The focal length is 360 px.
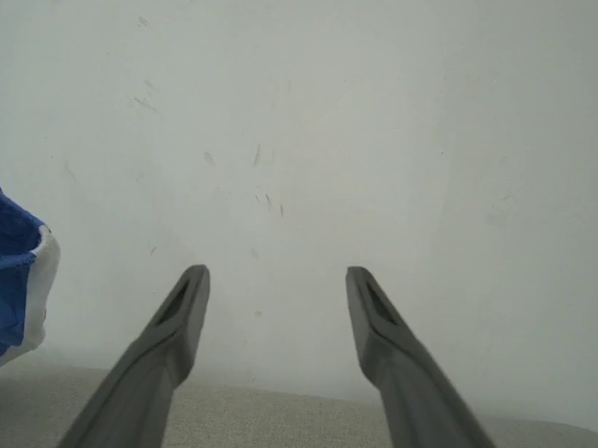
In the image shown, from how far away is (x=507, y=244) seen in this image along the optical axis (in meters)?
0.440

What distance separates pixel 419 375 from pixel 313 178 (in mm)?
382

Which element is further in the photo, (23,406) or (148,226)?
(148,226)

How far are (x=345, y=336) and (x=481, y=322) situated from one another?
0.175 metres

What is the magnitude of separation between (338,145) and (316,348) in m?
0.280

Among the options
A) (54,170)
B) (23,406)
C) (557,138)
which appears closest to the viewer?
(23,406)

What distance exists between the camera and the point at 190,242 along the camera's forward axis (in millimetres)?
479

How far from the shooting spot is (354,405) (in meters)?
0.397

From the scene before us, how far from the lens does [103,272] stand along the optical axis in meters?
0.504

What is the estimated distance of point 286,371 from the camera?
0.516m

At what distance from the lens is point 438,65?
0.397m

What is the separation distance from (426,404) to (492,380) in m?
0.519

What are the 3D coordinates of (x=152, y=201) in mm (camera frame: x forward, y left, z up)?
(468, 196, 30)

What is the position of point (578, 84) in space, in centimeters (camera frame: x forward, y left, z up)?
(38.9, -29.7, 14.9)

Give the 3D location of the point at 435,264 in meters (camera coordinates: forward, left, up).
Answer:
(0.454, -0.169, -0.051)

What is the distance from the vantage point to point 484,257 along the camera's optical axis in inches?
17.56

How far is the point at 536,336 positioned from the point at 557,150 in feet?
0.768

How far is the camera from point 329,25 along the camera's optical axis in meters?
0.397

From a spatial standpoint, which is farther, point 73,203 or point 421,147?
point 73,203

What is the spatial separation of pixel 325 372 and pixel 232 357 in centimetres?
13.6

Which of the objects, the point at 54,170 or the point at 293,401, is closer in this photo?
the point at 293,401

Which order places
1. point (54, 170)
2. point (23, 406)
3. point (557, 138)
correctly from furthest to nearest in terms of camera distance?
1. point (54, 170)
2. point (557, 138)
3. point (23, 406)

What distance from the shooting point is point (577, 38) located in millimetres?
378
